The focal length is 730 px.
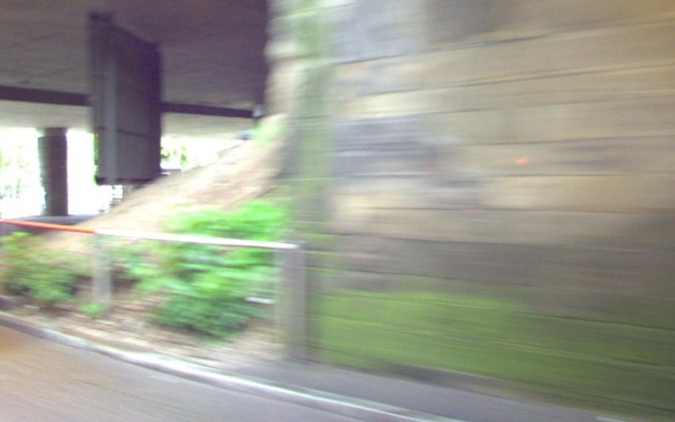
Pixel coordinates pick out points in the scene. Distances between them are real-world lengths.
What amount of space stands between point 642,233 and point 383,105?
1893 millimetres

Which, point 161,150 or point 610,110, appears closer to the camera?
point 610,110

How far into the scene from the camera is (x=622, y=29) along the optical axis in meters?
4.49

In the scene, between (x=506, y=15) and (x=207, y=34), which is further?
(x=207, y=34)

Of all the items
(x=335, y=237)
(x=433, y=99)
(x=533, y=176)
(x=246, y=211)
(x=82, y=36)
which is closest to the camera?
(x=533, y=176)

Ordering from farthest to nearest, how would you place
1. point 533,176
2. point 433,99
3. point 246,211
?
point 246,211 > point 433,99 > point 533,176

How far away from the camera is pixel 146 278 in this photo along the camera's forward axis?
7.49 m

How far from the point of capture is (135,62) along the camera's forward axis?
45.5ft

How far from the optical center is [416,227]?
524cm

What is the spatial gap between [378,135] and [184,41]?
33.5 ft

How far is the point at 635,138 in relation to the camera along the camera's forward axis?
4.45 m

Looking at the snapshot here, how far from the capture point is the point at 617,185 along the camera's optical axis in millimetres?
4516

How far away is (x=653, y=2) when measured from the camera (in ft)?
14.5

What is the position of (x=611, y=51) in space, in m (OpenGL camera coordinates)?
(1.60, 0.92, -4.52)

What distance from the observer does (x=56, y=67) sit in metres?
16.7

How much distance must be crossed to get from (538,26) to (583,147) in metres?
0.80

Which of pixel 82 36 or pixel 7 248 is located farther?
pixel 82 36

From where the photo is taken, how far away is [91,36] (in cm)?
1182

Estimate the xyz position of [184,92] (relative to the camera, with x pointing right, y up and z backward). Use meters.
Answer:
(-4.60, 3.45, -21.38)

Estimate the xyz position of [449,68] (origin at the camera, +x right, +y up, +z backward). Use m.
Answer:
(0.75, 0.95, -5.10)

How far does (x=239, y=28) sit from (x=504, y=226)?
32.6 ft

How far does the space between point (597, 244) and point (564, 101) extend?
862 millimetres

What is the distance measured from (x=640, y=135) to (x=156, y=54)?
12221 millimetres
